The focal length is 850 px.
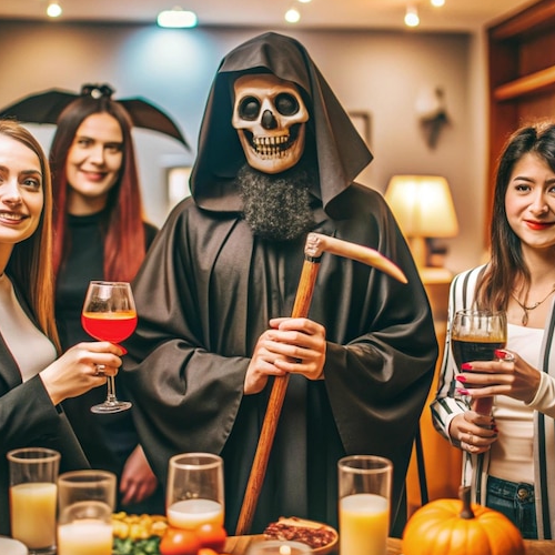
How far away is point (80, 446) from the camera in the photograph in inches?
89.9

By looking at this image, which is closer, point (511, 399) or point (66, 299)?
point (511, 399)

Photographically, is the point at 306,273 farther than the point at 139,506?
No

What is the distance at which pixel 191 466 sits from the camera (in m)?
1.54

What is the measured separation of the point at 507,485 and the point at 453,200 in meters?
2.87

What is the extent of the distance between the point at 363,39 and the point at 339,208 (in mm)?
2371

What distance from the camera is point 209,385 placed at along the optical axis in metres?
2.26

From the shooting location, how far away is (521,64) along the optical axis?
4.76m

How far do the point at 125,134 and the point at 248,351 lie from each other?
1.07 meters

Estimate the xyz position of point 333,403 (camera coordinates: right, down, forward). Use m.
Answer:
(0.15, 0.33, 2.26)

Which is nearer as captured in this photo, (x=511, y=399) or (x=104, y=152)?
(x=511, y=399)

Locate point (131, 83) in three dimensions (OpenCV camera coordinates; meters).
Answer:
(-0.80, -1.06, 4.64)

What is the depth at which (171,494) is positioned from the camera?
1.56 meters

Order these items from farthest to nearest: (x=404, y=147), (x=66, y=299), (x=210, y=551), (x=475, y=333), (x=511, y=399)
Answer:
(x=404, y=147) > (x=66, y=299) > (x=511, y=399) > (x=475, y=333) > (x=210, y=551)

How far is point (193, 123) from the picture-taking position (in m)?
4.57

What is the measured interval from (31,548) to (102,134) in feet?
5.61

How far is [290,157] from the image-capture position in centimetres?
241

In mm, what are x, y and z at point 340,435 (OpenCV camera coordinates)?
(169, 425, 2305)

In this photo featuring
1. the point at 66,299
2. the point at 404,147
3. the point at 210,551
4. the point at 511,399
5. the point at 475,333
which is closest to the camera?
the point at 210,551

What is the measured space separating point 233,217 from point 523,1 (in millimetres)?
2749

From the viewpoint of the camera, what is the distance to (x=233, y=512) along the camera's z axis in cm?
233

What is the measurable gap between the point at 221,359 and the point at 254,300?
208 millimetres

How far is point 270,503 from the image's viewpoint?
2.35 metres
